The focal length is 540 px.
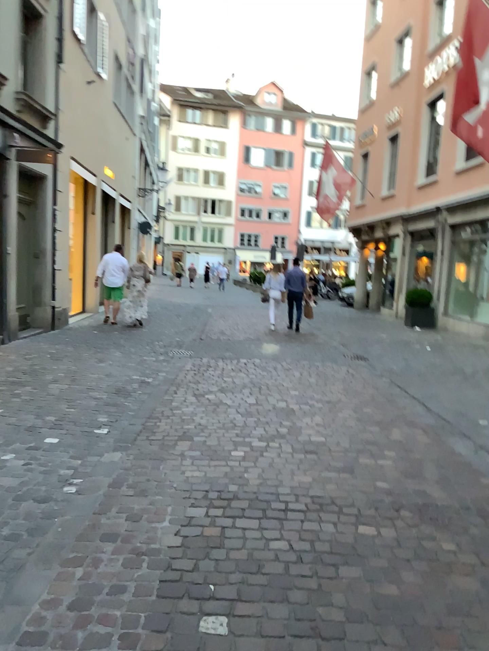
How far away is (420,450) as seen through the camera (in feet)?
14.1

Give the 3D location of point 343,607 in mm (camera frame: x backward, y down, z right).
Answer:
(-2162, 1162, 402)

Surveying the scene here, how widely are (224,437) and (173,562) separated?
1904 millimetres

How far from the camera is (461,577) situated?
246 centimetres

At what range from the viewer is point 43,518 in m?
2.88

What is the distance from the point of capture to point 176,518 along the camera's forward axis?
2.88m

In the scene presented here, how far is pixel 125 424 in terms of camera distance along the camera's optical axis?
4543 millimetres

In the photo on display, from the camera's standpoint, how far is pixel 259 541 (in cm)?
267

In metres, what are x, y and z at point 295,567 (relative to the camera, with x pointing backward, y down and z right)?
(-2.45, 1.13, 0.24)

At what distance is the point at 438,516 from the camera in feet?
10.2

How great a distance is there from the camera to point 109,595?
86.3 inches

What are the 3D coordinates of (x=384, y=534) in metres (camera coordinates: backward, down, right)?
(-2.82, 1.13, 0.74)

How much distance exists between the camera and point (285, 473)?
361cm

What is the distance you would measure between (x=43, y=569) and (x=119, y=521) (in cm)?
50

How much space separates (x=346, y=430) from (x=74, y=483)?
2.41 meters
